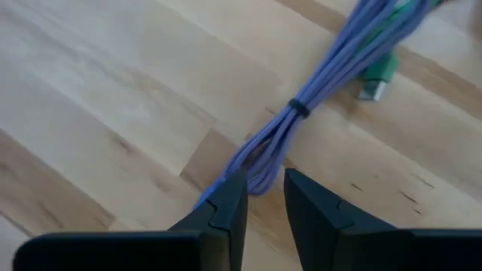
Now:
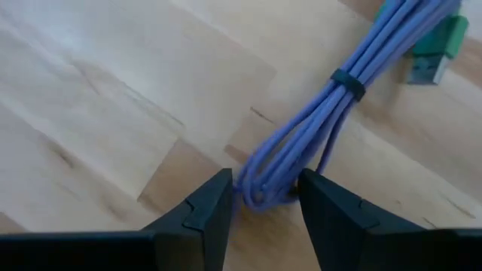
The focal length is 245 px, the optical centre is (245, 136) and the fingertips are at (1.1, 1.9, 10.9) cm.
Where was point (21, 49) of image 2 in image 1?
[92, 64]
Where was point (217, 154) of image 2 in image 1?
[239, 141]
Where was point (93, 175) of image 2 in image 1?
[146, 158]
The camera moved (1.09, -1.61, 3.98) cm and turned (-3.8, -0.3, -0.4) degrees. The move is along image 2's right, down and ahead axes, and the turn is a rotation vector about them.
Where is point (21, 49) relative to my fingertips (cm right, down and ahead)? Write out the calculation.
In image 1: (92, 64)
Lens distortion: small
Without the rotation = (92, 64) rotated by (3.8, 0.3, 0.4) degrees = (91, 45)
Shift in x = 91 − 21 = 70 px
Pixels from centre = 91 − 245 = -154 px
Depth = (focal length × move right − pixels from centre × move ahead) ÷ shift = (245 × 1.09 − (-154) × 3.98) ÷ 70 = (267.05 − (-612.92)) ÷ 70 = 879.97 ÷ 70 = 12.6 cm
Right of the camera ≈ -11.7 cm
Down from the camera ≈ -4.5 cm
From the fingertips = (right, down, depth) − fingertips = (-11.7, -4.5, 12.6) − (1.1, 1.9, 10.9) = (-12.8, -6.4, 1.7) cm
Between the fingers? no
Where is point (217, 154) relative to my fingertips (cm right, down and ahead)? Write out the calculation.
In image 1: (239, 141)
Lens distortion: small
Without the rotation = (239, 141) rotated by (3.8, 0.3, 0.4) degrees = (240, 125)
Shift in y = 125 − 154 = -29 px
Pixels from centre = 125 − 136 = -11 px
Depth = (focal length × move down − pixels from centre × move ahead) ÷ shift = (245 × (-1.61) − (-11) × 3.98) ÷ (-29) = (-394.45 − (-43.78)) ÷ (-29) = -350.67 ÷ (-29) = 12.1 cm
Right of the camera = (x − centre x) × depth ÷ focal length = (217 − 245) × 12.1 ÷ 245 = -1.4 cm
Down from the camera = (y − centre y) × depth ÷ focal length = (154 − 136) × 12.1 ÷ 245 = 0.9 cm
From the fingertips = (right, down, depth) − fingertips = (-1.4, 0.9, 12.1) − (1.1, 1.9, 10.9) = (-2.5, -1.0, 1.2) cm
Between the fingers? maybe
